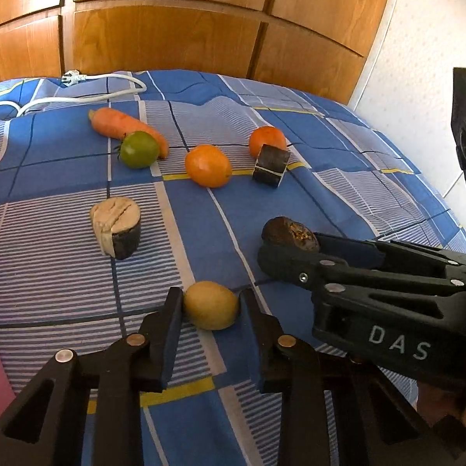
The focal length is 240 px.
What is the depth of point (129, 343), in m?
0.08
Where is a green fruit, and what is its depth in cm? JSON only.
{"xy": [139, 151], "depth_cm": 18.1}
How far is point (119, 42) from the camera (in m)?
0.30
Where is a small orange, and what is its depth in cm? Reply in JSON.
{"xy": [208, 167], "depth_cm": 17.8}
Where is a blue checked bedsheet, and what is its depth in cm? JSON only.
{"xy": [53, 291], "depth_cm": 11.3}
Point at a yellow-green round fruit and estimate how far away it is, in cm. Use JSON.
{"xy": [210, 305], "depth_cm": 11.0}
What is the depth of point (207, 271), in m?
0.14
